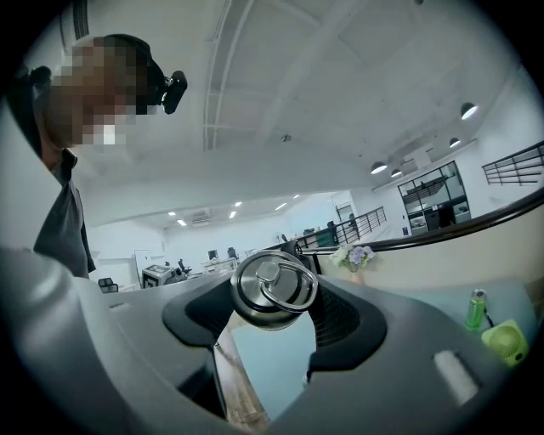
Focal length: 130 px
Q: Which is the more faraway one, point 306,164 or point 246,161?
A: Seen from the camera, of point 306,164 and point 246,161 the further one is point 306,164.
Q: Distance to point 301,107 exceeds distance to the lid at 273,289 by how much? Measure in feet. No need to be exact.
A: The difference in camera distance, point 301,107 minus the lid at 273,289, is 7ft.
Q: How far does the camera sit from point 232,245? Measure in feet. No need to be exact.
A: Looking through the camera, point 232,245 is about 18ft away.
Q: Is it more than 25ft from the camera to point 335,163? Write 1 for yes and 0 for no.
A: 0
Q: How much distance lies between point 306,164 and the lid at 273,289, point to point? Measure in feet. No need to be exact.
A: Point 306,164 and the lid at 273,289 sit about 13ft from each other.
